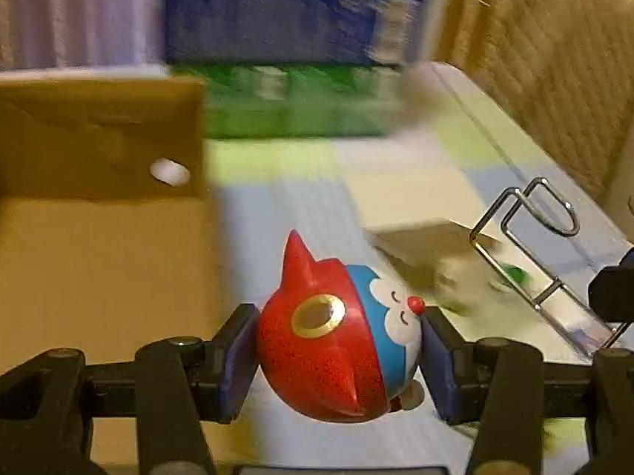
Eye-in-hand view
Before the grasp: does the cat figurine located at (340,343) fit within a 6.4 cm grip aperture?
(a) Yes
(b) No
a

How far is the cat figurine located at (340,343) from me, looking through this camera?
(a) 12.3 cm
(b) 5.7 cm
(c) 26.7 cm
(d) 57.9 cm
a

Depth reading at the desk located at (296,202)?
(a) 79.9 cm
(b) 54.1 cm
b

